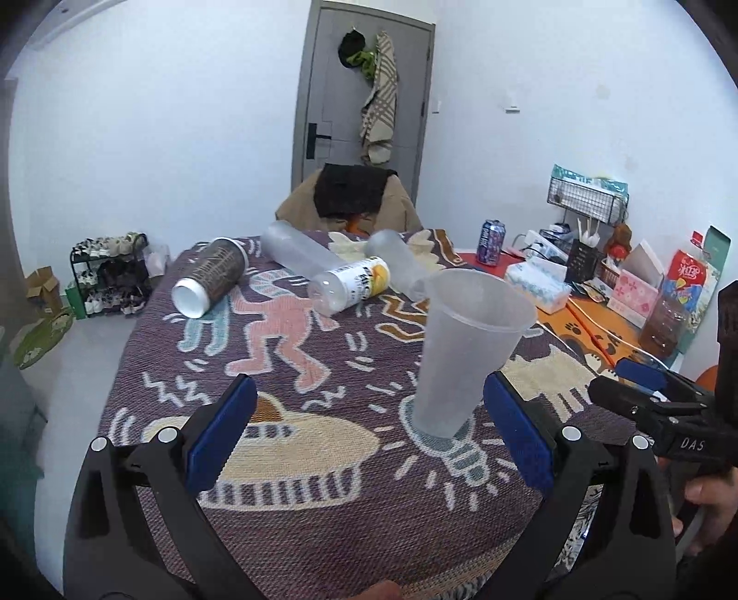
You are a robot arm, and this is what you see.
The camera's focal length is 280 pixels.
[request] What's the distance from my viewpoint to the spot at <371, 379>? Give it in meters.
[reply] approximately 0.32 m
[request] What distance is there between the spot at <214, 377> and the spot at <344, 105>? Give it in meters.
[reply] approximately 1.80 m
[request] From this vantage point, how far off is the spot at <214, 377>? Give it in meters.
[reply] approximately 0.29 m
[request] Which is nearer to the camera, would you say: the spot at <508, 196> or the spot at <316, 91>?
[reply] the spot at <508, 196>
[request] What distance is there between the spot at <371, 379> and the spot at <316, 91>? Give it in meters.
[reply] approximately 1.78 m
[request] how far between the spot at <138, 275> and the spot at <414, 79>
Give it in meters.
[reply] approximately 2.27 m
